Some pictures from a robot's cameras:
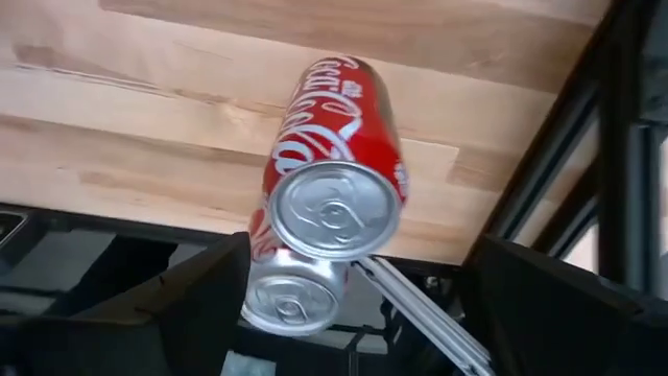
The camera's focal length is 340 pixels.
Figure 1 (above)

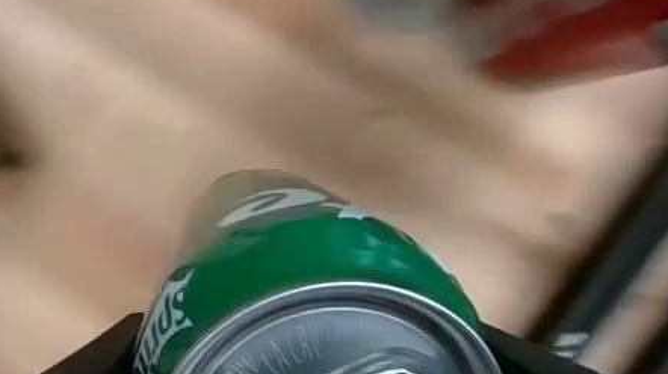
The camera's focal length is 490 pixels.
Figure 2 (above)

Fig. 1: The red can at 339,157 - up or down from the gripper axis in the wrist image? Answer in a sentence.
To aim directly at the red can at 339,157, the end effector must shift, in its own camera frame, up.
